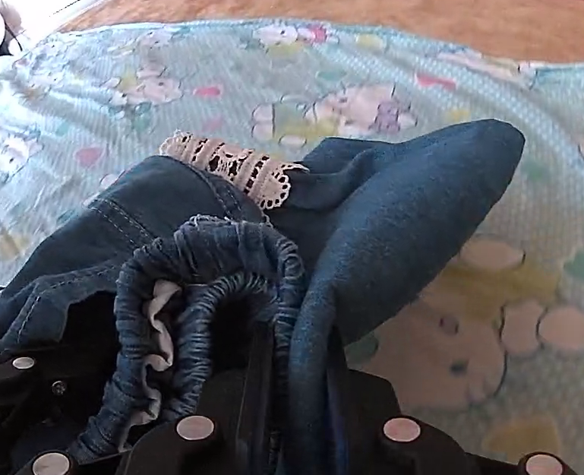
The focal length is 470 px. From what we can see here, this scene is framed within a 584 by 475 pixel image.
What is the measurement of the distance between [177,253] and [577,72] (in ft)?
1.186

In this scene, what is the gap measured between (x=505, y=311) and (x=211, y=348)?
0.144 m

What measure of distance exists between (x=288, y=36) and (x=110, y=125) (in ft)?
0.720

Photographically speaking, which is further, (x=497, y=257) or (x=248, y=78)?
(x=248, y=78)

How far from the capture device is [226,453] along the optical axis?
7.5cm

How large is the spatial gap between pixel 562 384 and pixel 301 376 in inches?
5.12

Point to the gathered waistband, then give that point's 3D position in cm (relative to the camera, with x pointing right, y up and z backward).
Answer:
[203,301], at (-2.5, -1.8, -13.1)

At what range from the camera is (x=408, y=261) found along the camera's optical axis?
0.431 feet

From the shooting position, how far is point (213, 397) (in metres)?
0.091

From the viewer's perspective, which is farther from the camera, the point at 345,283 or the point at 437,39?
the point at 437,39

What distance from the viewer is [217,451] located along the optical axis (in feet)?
0.249

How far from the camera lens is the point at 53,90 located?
0.532m

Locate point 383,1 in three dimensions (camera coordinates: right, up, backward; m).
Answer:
(0.117, 0.298, -0.531)

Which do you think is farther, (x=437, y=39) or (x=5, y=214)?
(x=437, y=39)

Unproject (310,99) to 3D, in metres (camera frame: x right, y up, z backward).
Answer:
(0.015, 0.115, -0.376)

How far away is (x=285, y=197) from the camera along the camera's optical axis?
0.199 meters

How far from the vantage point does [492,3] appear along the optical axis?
48.0 cm

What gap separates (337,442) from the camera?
7.9 cm
